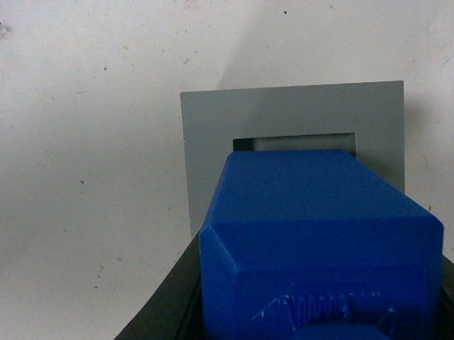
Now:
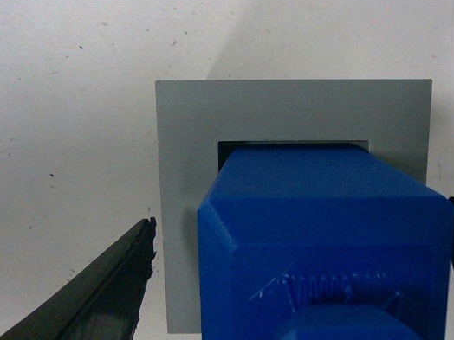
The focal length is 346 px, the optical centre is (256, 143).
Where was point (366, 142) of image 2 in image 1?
[354, 135]
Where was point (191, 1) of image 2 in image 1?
[199, 24]
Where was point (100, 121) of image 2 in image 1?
[124, 132]
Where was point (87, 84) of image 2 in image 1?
[111, 100]
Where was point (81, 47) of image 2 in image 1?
[105, 68]
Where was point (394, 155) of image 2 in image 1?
[377, 144]
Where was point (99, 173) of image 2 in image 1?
[124, 178]
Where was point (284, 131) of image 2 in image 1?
[286, 129]
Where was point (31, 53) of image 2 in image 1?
[62, 75]
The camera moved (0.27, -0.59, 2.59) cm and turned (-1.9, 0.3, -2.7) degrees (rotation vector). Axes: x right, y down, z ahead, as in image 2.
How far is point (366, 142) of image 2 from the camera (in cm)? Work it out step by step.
Same point in image 1: (354, 135)
Lens distortion: small
Corrected for the turn = (354, 135) rotated by (1.9, -0.3, 2.7) degrees = (353, 128)
Parallax in y = 128 − 142 = -14 px
Pixels from centre = 128 − 143 = -15 px
Depth = (focal length × move down − pixels from centre × move ahead) / parallax = (346 × (-0.59) − (-15) × 2.59) / (-14) = (-204.14 − (-38.85)) / (-14) = -165.29 / (-14) = 11.8 cm
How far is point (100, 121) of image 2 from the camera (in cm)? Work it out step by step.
Same point in image 1: (124, 132)
Lens distortion: small
Corrected for the turn = (124, 132) rotated by (1.9, -0.3, 2.7) degrees = (123, 114)
Parallax in x = 123 − 100 = 23 px
Pixels from centre = 123 − 256 = -133 px
Depth = (focal length × move right − pixels from centre × move ahead) / parallax = (346 × 0.27 − (-133) × 2.59) / 23 = (93.42 − (-344.47)) / 23 = 437.89 / 23 = 19.0 cm
